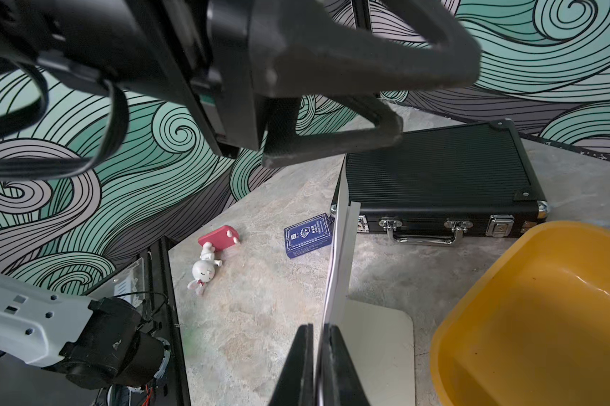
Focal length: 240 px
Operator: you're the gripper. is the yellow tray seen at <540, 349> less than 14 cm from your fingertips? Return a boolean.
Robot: false
